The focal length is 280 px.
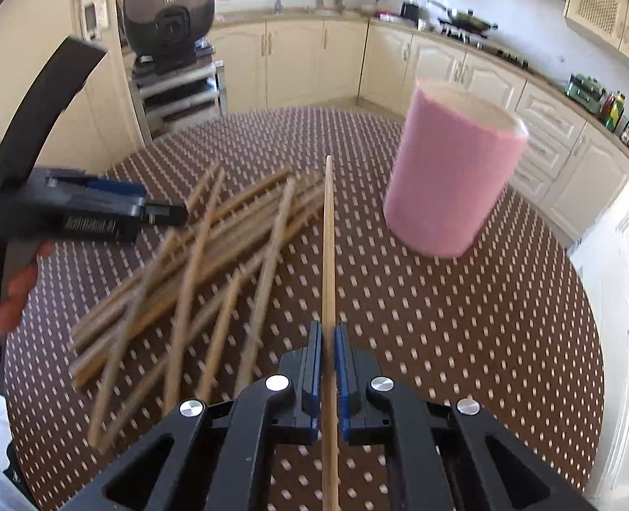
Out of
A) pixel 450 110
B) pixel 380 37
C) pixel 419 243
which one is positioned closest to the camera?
pixel 450 110

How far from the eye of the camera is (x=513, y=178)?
1330 mm

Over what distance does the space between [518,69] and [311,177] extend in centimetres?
159.5

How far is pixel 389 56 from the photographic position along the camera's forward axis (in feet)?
5.029

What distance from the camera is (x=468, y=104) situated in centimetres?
13.9

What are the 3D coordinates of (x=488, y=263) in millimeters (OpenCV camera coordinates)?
(140, 6, 192)

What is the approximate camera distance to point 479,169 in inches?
5.23

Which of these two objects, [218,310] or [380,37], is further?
[380,37]

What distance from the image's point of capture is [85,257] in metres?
0.178

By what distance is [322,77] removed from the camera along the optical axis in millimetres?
1625

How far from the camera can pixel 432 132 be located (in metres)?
0.135

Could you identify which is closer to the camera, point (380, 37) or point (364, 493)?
point (364, 493)

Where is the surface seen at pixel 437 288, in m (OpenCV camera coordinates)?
(0.084, 0.022, 0.176)

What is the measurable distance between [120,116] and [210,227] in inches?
10.47

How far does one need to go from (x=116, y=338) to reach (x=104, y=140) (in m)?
0.303

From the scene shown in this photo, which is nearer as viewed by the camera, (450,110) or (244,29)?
(450,110)

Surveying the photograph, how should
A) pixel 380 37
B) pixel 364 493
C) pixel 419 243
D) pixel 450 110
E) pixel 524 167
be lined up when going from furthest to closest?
pixel 380 37, pixel 524 167, pixel 419 243, pixel 450 110, pixel 364 493

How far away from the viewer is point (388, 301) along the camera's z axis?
169 mm

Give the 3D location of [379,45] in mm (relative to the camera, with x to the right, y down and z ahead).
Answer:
(447, -1511, 1530)

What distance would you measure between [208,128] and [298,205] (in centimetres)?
19.3

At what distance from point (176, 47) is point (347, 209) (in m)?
0.755

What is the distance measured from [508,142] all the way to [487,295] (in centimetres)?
11.0

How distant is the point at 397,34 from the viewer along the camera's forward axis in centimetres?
137.1
